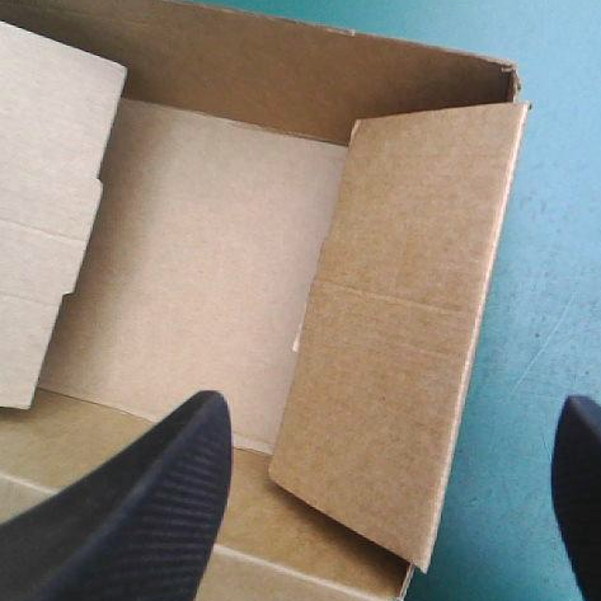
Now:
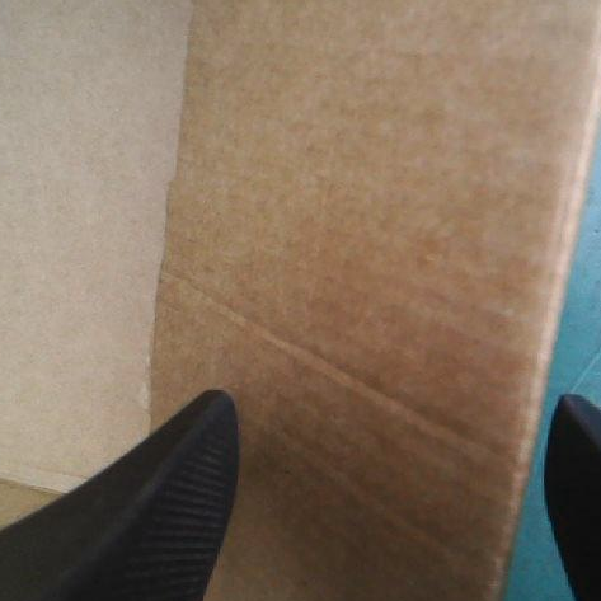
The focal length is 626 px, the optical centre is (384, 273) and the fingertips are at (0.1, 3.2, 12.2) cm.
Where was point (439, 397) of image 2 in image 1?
[449, 298]
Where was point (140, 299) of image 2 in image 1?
[298, 301]
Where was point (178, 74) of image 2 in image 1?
[334, 190]
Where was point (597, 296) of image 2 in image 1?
[533, 327]
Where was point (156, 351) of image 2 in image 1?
[307, 320]
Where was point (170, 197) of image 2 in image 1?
[324, 245]
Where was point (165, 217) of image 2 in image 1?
[319, 256]
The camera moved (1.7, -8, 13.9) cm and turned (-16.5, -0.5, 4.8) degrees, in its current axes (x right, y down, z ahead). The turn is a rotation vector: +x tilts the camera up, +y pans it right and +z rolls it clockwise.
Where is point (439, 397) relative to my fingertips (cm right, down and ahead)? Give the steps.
Match in image 1: (449, 298)
Lens distortion: small
Without the rotation = (449, 298) rotated by (16.5, 0.5, -4.8) degrees = (451, 109)
Parallax in y = 109 - 397 = -288 px
Pixels from centre = 109 - 273 = -164 px
Depth = (focal length × move down - pixels from centre × move ahead) / parallax = (626 × (-8) - (-164) × 13.9) / (-288) = (-5008 - (-2279.6)) / (-288) = -2728.4 / (-288) = 9.5 cm
Right of the camera = (x - centre x) × depth / focal length = (439 - 384) × 9.5 / 626 = 0.8 cm
Down from the camera = (y - centre y) × depth / focal length = (397 - 273) × 9.5 / 626 = 1.9 cm
From the fingertips = (right, down, depth) - fingertips = (0.8, 1.9, 9.5) - (0.1, 3.2, 12.2) = (0.7, -1.3, -2.7) cm
Between the fingers? no
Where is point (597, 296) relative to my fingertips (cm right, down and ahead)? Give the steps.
Match in image 1: (533, 327)
Lens distortion: small
Without the rotation = (533, 327) rotated by (16.5, 0.5, -4.8) degrees = (538, 132)
Parallax in y = 132 - 296 = -164 px
Pixels from centre = 132 - 273 = -141 px
Depth = (focal length × move down - pixels from centre × move ahead) / parallax = (626 × (-8) - (-141) × 13.9) / (-164) = (-5008 - (-1959.9)) / (-164) = -3048.1 / (-164) = 18.6 cm
Right of the camera = (x - centre x) × depth / focal length = (597 - 384) × 18.6 / 626 = 6.3 cm
Down from the camera = (y - centre y) × depth / focal length = (296 - 273) × 18.6 / 626 = 0.7 cm
From the fingertips = (right, down, depth) - fingertips = (6.3, 0.7, 18.6) - (0.1, 3.2, 12.2) = (6.2, -2.5, 6.4) cm
Between the fingers? no
